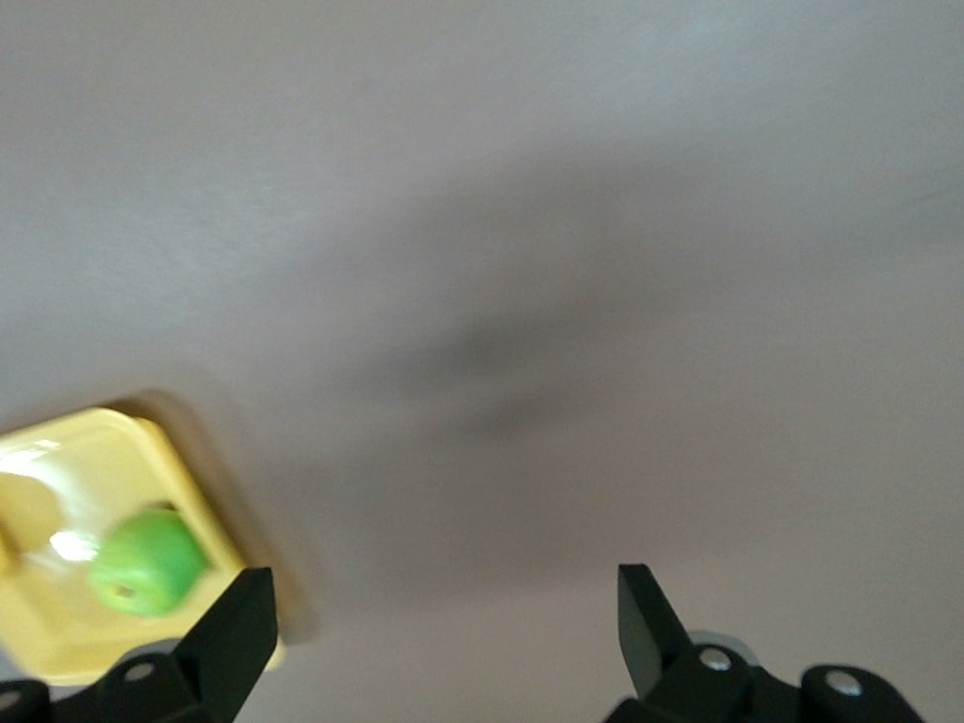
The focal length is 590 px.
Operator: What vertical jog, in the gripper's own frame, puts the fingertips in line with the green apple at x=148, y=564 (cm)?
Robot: 11.8 cm down
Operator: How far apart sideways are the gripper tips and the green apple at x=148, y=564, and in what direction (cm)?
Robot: 23.6 cm left
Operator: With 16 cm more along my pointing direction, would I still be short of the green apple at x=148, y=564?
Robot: yes
